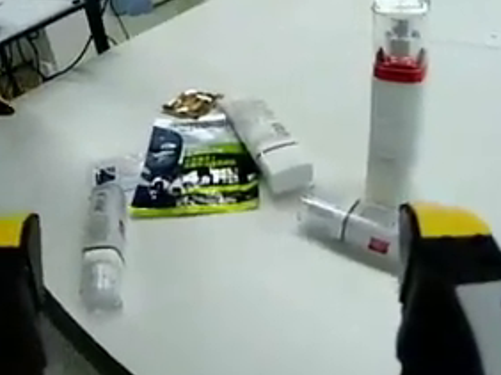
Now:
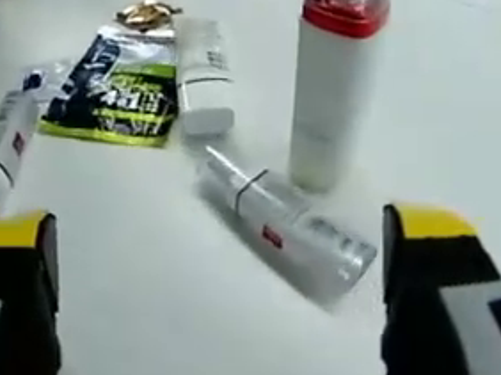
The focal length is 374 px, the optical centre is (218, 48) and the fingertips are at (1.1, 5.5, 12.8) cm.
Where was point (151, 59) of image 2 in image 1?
[215, 140]
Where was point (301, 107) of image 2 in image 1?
[377, 146]
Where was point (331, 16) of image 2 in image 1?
[394, 71]
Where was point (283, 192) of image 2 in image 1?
[375, 212]
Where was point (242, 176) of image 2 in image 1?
[338, 211]
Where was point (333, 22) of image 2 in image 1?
[397, 74]
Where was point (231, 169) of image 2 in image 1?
[327, 209]
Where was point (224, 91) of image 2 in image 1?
[297, 152]
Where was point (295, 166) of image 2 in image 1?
[372, 193]
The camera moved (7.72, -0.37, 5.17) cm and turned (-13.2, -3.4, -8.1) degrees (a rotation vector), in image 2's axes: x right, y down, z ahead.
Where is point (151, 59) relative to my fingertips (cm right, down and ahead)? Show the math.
Match in image 1: (215, 140)
Lens distortion: small
Corrected for the turn = (215, 140) rotated by (13.2, 3.4, 8.1) degrees = (230, 53)
Parallax in x = 230 − 151 = 79 px
Pixels from centre = 230 − 218 = 12 px
Depth = (focal length × move right − pixels from centre × move ahead) ÷ parallax = (374 × 7.72 − 12 × 5.17) ÷ 79 = (2887.28 − 62.04) ÷ 79 = 2825.24 ÷ 79 = 35.8 cm
Right of the camera = (x − centre x) × depth ÷ focal length = (151 − 218) × 35.8 ÷ 374 = -6.4 cm
Down from the camera = (y − centre y) × depth ÷ focal length = (59 − 48) × 35.8 ÷ 374 = 1.1 cm
From the fingertips = (right, down, depth) − fingertips = (-6.4, 1.1, 35.8) − (1.1, 5.5, 12.8) = (-7.5, -4.4, 23.0) cm
If I closed now, would that point be between the fingertips? no
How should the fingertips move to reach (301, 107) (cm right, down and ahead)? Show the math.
Match in image 1: (377, 146)
Lens distortion: too large to triangulate
Depth ≈ 20.1 cm
Right of the camera = (x − centre x) × depth ÷ focal length = (301 − 218) × 20.1 ÷ 374 = 4.5 cm
Down from the camera = (y − centre y) × depth ÷ focal length = (107 − 48) × 20.1 ÷ 374 = 3.2 cm
From the fingertips = (right, down, depth) − fingertips = (4.5, 3.2, 20.1) − (1.1, 5.5, 12.8) = (3.4, -2.3, 7.3) cm
If I closed now, would that point be between the fingertips? no
